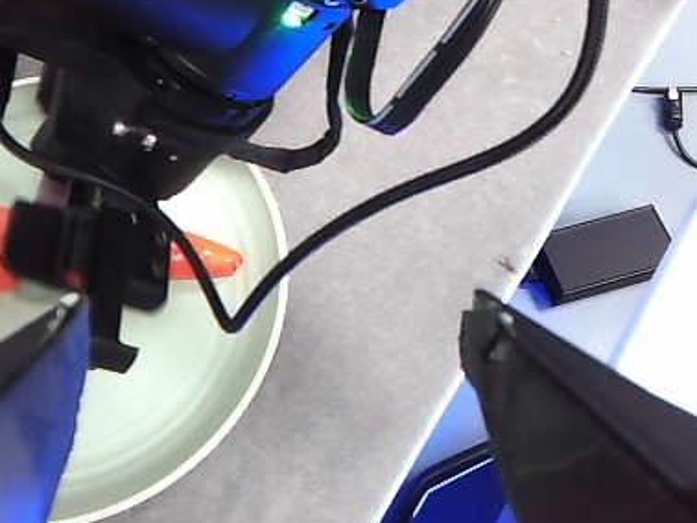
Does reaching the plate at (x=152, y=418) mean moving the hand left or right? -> Left
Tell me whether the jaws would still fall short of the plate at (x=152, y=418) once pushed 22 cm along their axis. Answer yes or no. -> No
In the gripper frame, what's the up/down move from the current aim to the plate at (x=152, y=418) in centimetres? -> 15.2 cm down
